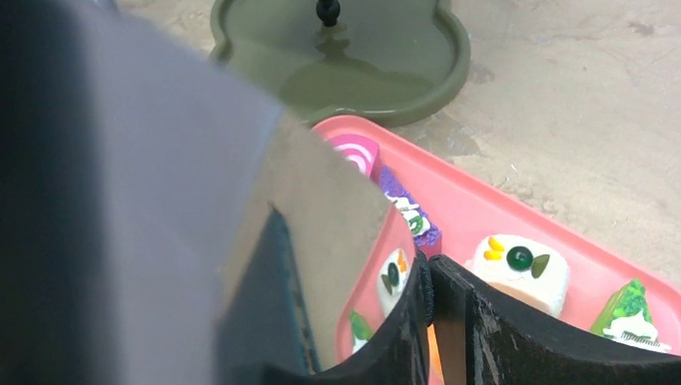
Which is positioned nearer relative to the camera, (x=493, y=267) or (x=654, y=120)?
(x=493, y=267)

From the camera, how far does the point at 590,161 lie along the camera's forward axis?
0.34 meters

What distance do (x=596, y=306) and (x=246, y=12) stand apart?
435 millimetres

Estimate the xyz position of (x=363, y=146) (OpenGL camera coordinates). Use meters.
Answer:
(0.017, 0.034, -0.327)

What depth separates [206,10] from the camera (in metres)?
0.50

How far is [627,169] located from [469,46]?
0.566 ft

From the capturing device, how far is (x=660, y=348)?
235 mm

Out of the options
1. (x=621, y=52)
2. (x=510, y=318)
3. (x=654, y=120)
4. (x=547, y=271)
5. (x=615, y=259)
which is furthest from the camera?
(x=621, y=52)

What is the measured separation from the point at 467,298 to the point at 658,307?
25.6cm

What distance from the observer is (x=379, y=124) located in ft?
1.25

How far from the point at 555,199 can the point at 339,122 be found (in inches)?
7.22

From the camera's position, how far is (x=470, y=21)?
44.0 centimetres

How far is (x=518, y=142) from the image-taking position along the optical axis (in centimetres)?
35.6

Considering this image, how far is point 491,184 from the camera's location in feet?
1.11

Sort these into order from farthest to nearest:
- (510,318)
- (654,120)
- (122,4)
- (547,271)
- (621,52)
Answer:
1. (122,4)
2. (621,52)
3. (654,120)
4. (547,271)
5. (510,318)

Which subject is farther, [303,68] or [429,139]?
[303,68]

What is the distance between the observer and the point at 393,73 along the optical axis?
16.13 inches

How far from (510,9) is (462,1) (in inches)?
1.91

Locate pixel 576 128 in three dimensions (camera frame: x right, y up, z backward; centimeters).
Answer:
(19.4, 5.3, -35.7)

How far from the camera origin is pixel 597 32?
0.41 metres

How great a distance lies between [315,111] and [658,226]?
283mm

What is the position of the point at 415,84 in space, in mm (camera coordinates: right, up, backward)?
(68, 97, -398)

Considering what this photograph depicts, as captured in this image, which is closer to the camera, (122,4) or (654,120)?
(654,120)
